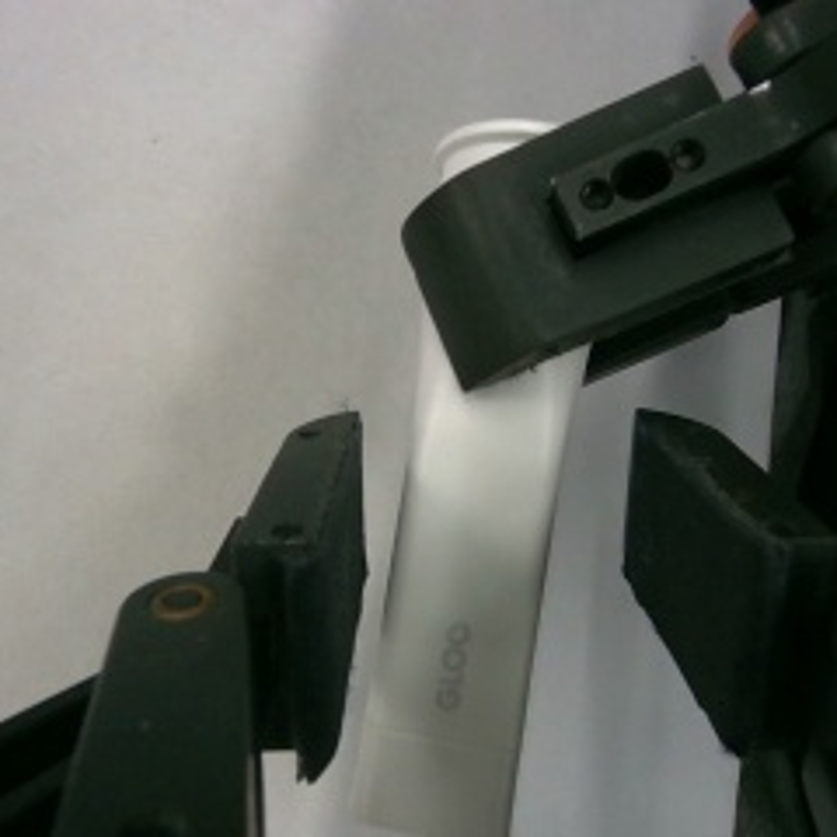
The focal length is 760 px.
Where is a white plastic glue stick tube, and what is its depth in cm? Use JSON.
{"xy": [448, 692], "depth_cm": 9.0}
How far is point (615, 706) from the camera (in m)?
0.157
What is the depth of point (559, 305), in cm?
8.3
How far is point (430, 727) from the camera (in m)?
0.090
